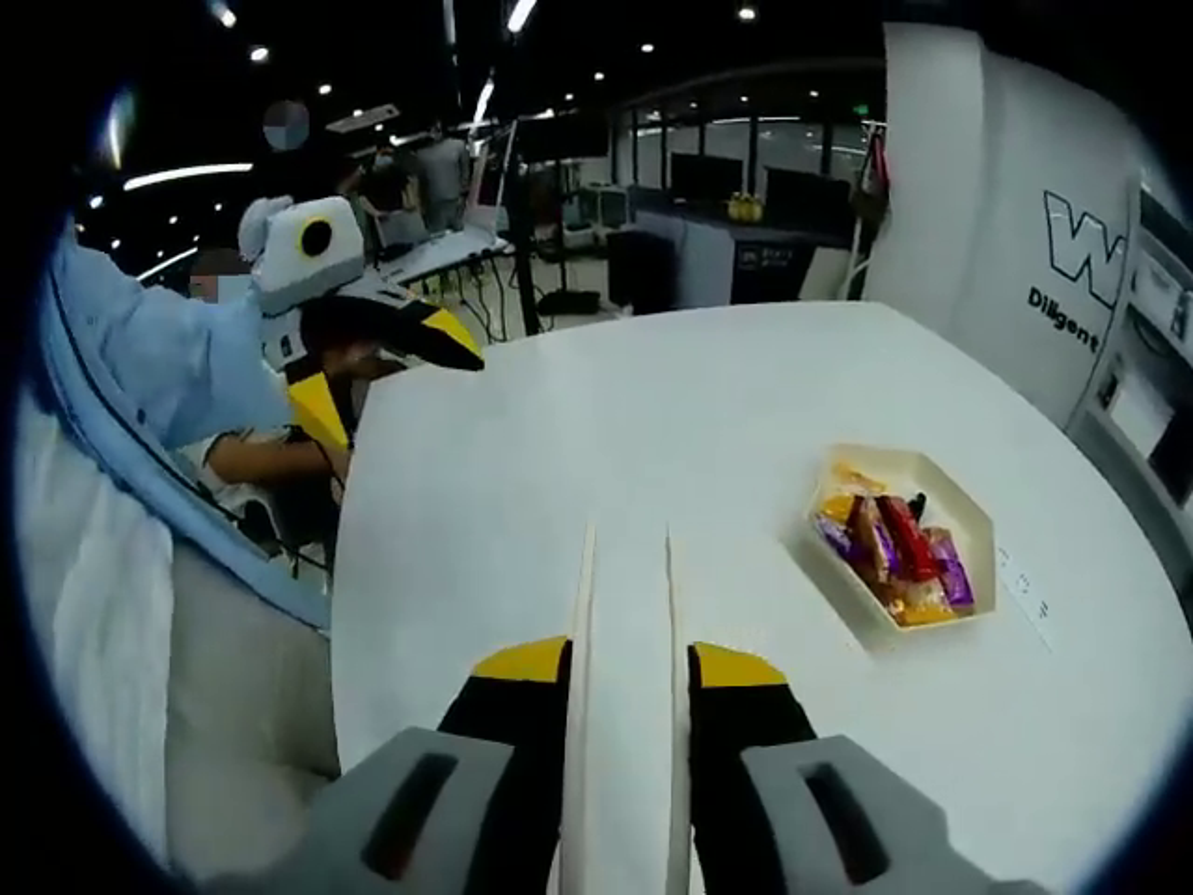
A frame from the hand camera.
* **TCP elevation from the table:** 12.5 centimeters
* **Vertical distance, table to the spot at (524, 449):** 0.0 centimeters
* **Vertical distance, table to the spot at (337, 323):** 19.0 centimeters
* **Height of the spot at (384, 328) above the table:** 17.9 centimeters
